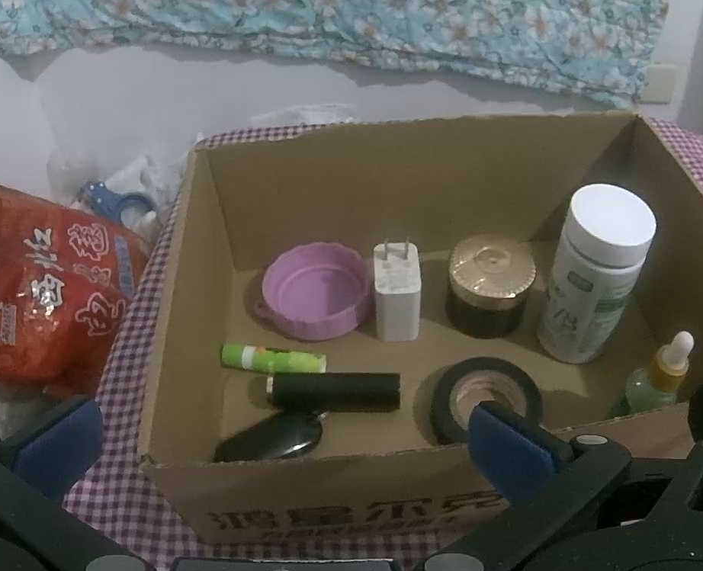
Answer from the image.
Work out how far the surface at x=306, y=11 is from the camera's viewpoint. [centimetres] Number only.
86.4
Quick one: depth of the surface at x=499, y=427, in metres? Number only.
0.124
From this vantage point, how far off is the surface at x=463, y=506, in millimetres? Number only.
258
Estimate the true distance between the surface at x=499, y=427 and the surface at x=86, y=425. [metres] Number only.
0.095
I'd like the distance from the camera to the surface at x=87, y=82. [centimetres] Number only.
95.9
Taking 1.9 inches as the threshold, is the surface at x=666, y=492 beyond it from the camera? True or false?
True
